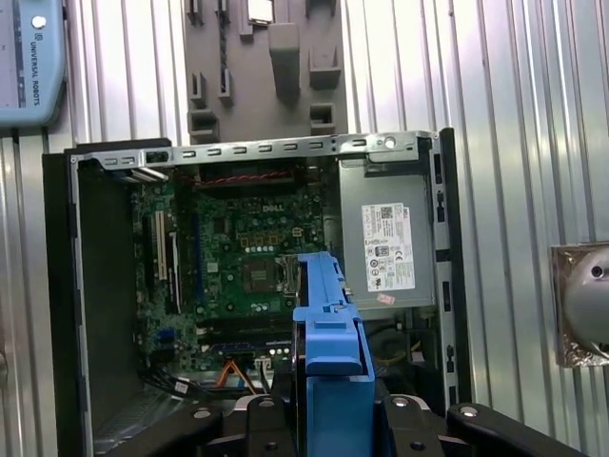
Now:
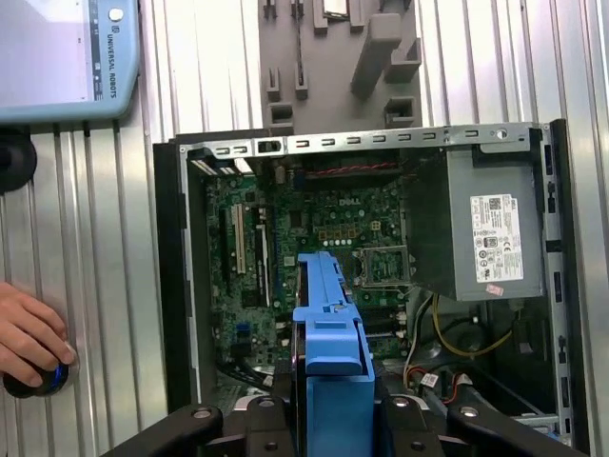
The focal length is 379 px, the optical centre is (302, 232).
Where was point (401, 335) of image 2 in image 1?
hidden
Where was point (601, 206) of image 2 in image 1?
[529, 212]
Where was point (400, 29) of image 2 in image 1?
[296, 38]
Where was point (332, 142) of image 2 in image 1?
[218, 152]
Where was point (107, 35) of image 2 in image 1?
[30, 43]
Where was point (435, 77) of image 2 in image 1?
[363, 83]
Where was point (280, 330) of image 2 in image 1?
[200, 336]
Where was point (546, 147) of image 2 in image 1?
[436, 155]
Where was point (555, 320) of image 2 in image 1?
[443, 329]
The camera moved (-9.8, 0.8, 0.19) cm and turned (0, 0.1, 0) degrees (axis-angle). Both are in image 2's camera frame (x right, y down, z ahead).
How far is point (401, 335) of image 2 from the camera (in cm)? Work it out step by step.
In image 1: hidden, so can't triangulate
Estimated depth ≈ 45.7 cm
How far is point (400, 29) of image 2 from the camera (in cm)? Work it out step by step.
In image 1: (296, 38)
Lens distortion: small
Without the rotation = (296, 38) rotated by (0, -0.1, 0) degrees = (295, 38)
Disparity in x = 295 - 400 = -105 px
Pixels from centre = 295 - 302 = -7 px
Depth = (focal length * move right - pixels from centre * move ahead) / disparity = (379 * (-9.8) - (-7) * 0.19) / (-105) = (-3714.2 - (-1.33)) / (-105) = -3712.87 / (-105) = 35.4 cm
